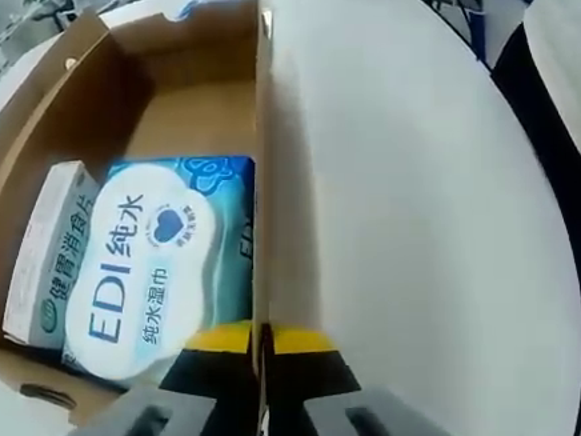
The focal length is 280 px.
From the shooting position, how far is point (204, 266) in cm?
11.3

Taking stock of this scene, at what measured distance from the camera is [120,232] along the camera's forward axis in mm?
117

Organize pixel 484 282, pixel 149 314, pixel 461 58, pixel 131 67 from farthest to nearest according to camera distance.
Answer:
1. pixel 461 58
2. pixel 131 67
3. pixel 484 282
4. pixel 149 314

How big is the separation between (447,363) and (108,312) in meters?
0.19

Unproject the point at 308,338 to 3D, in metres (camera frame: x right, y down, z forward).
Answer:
(0.007, 0.042, 0.091)

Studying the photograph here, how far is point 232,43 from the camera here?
0.22 meters

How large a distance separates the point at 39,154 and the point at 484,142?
371mm

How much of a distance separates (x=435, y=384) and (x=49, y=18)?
4048 mm

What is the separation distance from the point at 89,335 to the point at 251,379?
0.273ft

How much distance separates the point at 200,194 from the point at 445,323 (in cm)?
16.7

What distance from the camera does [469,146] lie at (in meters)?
0.22

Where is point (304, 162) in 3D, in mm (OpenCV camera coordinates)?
(11, -43, 212)

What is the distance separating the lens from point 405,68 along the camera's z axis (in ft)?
0.89

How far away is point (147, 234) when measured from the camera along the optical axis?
11.7 centimetres

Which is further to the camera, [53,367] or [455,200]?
[455,200]

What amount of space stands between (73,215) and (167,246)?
7.8 cm

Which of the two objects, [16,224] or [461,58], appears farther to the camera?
[461,58]

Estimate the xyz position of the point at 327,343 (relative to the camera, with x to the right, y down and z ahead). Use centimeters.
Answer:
(1.3, 4.2, 8.8)

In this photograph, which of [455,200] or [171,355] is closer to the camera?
[171,355]

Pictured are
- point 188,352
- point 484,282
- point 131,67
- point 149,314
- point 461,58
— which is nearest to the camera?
point 188,352

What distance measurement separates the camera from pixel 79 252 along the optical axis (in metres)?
0.14

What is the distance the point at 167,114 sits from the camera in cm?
23.9

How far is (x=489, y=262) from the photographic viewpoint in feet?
0.56
